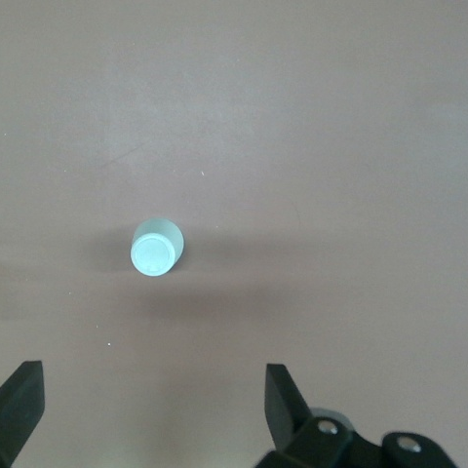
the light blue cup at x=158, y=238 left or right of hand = Left.
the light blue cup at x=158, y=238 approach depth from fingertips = 12 inches.
